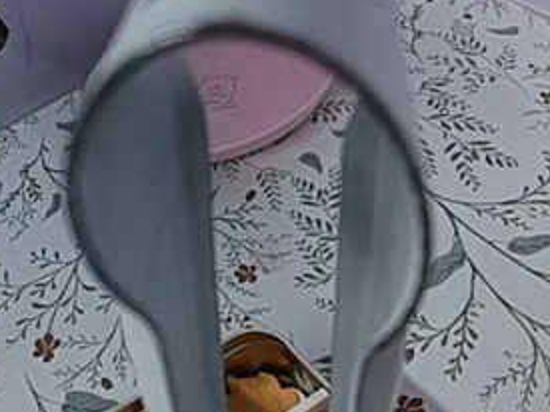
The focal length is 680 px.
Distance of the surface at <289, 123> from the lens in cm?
46.1
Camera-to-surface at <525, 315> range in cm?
34.5
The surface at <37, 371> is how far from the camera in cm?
37.2
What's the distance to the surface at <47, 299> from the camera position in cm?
40.9
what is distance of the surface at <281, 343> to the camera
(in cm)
30.4
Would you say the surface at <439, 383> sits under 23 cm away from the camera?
no
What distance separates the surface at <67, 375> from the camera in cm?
36.9
